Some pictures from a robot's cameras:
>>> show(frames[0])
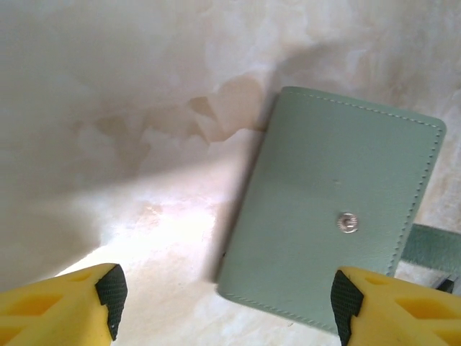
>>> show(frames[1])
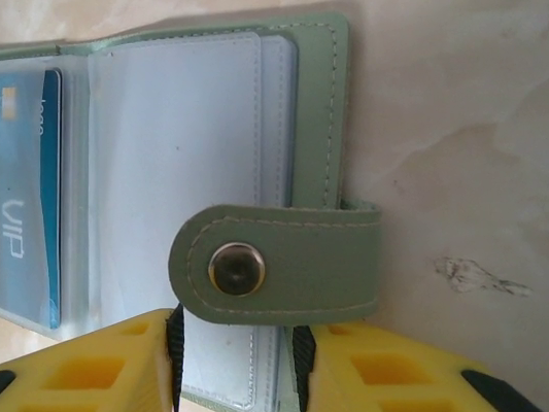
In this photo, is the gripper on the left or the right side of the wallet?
right
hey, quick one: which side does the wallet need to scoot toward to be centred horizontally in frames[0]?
left
